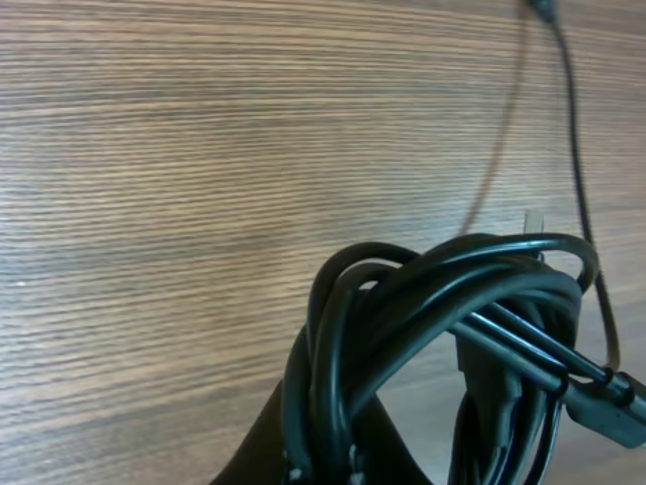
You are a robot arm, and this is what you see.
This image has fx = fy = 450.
Which of the spot at pixel column 572, row 111 and the spot at pixel column 298, row 184 is the camera farther from?
Answer:
the spot at pixel column 572, row 111
So how far away from us is the spot at pixel column 158, row 452 in this picture?
Answer:
16.3 cm
Camera-wise, the spot at pixel column 420, row 431 or the spot at pixel column 105, row 326, which is closer?
Answer:
the spot at pixel column 105, row 326
what is distance of the spot at pixel column 326, row 101 to the camera
Answer:
18.8 cm
What distance separates the spot at pixel column 220, row 371 from the camera?
Answer:
17.1 cm
